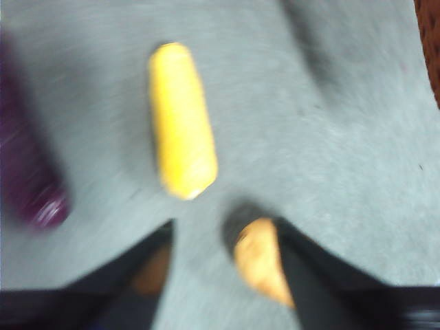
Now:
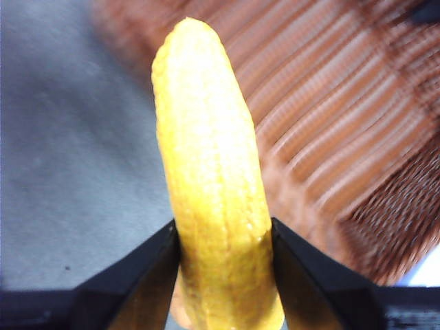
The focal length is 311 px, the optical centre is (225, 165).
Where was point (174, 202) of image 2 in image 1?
moved
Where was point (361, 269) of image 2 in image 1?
on the gripper
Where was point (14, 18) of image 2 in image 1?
out of view
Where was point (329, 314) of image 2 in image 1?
on the gripper
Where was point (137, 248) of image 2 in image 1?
on the gripper
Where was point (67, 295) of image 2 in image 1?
on the gripper
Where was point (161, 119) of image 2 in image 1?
moved
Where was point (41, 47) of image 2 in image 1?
out of view
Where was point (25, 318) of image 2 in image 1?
on the gripper
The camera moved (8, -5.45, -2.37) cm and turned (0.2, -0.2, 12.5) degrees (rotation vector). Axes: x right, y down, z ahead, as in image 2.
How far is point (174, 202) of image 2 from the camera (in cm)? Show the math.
Match in image 1: it moved, so can't triangulate
Depth by eye ~ 11.0 cm
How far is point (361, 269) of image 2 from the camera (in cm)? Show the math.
Match in image 1: it moves with the camera, so can't triangulate
Depth by eye ~ 10.6 cm
